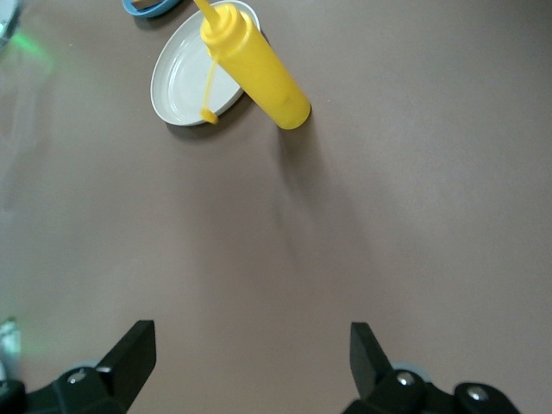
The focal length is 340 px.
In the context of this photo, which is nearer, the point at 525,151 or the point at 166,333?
the point at 525,151

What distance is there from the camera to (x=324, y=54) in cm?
39.5

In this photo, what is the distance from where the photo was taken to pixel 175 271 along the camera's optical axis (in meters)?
0.409

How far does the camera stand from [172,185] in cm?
45.7

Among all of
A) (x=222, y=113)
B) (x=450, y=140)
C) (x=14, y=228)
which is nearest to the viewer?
(x=450, y=140)

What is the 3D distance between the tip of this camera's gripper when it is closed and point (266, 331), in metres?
0.176

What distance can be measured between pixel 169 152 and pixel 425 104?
340 millimetres

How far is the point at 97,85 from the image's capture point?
2.114ft

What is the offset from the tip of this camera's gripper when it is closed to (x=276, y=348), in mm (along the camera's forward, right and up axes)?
(155, 9, -74)

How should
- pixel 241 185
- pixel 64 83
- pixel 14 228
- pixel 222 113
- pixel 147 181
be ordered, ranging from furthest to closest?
1. pixel 64 83
2. pixel 14 228
3. pixel 147 181
4. pixel 222 113
5. pixel 241 185

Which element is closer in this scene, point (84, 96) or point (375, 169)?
point (375, 169)

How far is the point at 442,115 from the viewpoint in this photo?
30.7 cm

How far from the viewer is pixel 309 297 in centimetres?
31.6

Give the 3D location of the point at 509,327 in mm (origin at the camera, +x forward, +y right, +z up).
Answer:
(240, 168, -87)

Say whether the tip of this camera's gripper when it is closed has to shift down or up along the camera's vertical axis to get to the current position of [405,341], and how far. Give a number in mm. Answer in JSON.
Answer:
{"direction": "down", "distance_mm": 49}

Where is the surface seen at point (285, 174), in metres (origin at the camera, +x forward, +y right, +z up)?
(0.370, 0.009, 0.037)

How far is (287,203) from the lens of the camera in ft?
1.173

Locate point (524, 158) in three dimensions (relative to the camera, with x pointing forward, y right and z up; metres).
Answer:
(0.266, 0.199, 0.040)

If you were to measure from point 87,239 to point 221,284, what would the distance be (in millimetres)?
278

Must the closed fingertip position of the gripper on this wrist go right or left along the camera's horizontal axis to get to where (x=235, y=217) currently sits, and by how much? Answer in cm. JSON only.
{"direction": "left", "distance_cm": 3.8}

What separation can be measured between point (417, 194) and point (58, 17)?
0.995 meters

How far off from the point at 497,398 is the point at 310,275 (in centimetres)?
23.1

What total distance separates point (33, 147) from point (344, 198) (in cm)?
70.1

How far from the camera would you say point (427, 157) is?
0.303m

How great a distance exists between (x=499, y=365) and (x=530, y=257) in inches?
3.21

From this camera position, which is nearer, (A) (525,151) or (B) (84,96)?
(A) (525,151)

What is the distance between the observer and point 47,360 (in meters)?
0.479
